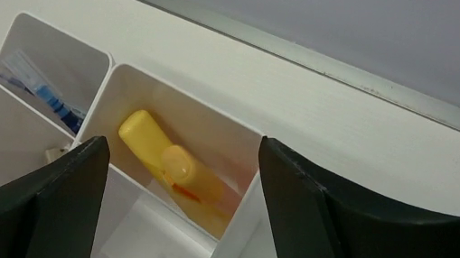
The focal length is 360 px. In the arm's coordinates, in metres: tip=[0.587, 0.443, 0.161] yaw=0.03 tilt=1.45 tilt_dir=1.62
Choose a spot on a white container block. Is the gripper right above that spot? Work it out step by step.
White container block: at (6, 139)
Spot straight below the gripper: (201, 189)
Gap right in the image ≈ -0.154 m
Gap up in the image ≈ 0.059 m
Image right, in the arm's axes = (cos(yaw), sin(yaw)) = (cos(0.03), sin(0.03)) = (1.000, 0.030)
Image up, in the arm's axes = (-sin(yaw), cos(yaw)) = (-0.030, 1.000)
Move = gap right × image right + gap up × image up = -0.154 × (1.000, 0.030) + 0.059 × (-0.030, 1.000) = (-0.156, 0.054) m
New position = tip + move = (0.587, 0.443) + (-0.156, 0.054) = (0.431, 0.497) m
Length of the move = √((-0.156)² + 0.054²) = 0.165 m
Lined up (within 0.02 m)? 0.165 ≥ 0.02, so no
